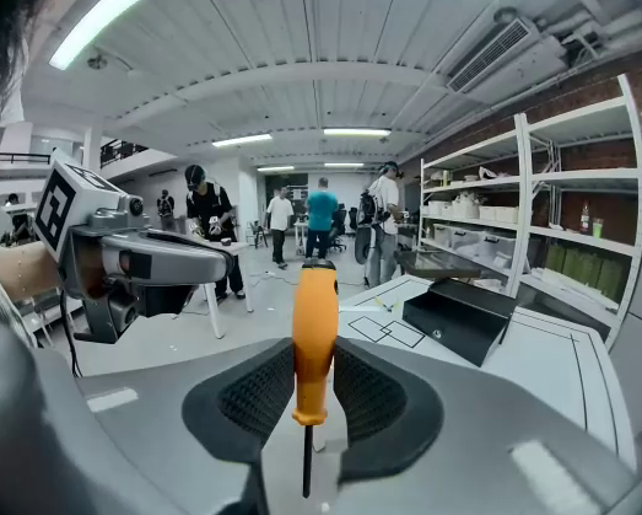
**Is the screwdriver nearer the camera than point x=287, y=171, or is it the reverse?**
screwdriver

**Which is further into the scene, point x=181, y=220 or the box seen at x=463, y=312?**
point x=181, y=220

